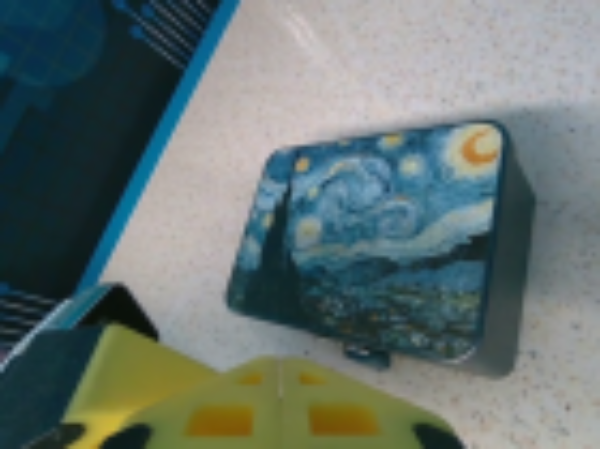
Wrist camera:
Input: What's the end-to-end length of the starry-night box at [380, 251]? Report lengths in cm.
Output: 18.3 cm
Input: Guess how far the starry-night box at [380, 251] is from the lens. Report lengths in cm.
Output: 23.5 cm
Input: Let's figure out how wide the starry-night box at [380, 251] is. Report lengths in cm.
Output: 12.9 cm
